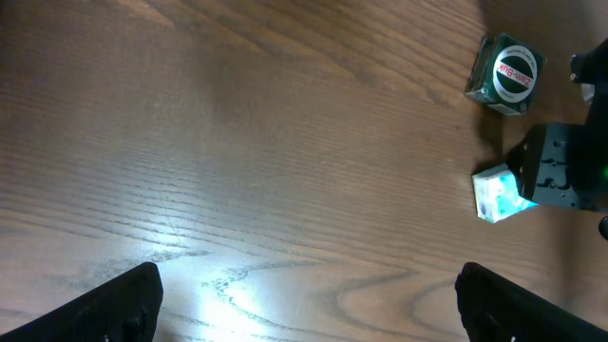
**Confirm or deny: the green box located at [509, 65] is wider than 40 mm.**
yes

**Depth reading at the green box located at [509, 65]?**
roughly 307 mm

